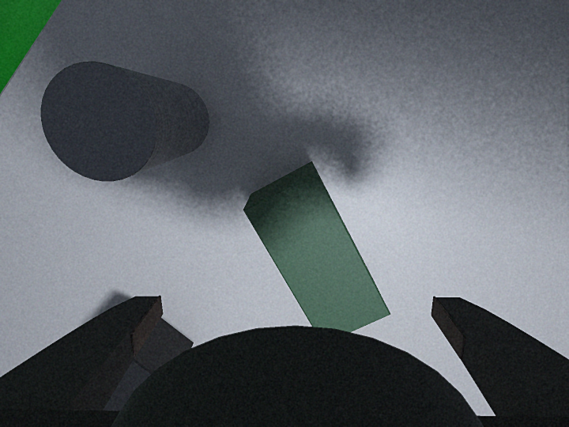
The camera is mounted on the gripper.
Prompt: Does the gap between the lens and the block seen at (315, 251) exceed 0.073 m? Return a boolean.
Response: True

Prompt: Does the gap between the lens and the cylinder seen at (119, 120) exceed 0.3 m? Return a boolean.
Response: False

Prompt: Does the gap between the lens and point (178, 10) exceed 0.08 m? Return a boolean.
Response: True

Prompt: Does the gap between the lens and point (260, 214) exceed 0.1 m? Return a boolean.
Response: True

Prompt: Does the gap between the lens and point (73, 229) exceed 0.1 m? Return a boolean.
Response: True

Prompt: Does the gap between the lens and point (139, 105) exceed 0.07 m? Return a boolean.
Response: True

